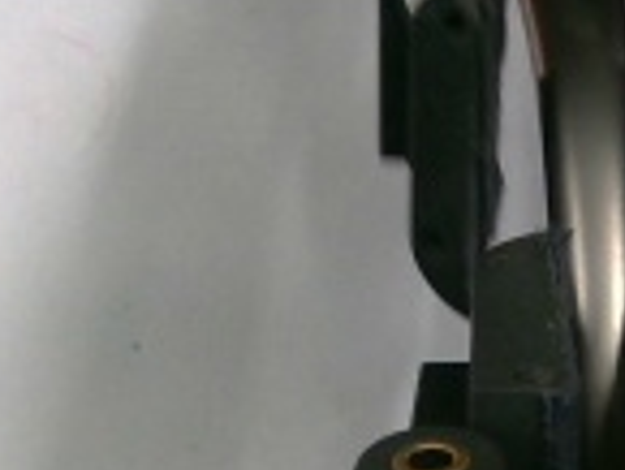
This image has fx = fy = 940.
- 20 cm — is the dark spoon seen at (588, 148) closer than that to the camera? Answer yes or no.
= Yes
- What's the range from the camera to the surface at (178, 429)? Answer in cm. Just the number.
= 16.6
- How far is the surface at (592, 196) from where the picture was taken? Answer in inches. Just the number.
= 3.8
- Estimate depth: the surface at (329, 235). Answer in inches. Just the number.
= 7.0
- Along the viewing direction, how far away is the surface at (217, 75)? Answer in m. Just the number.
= 0.201
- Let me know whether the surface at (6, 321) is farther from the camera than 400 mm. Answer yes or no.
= No
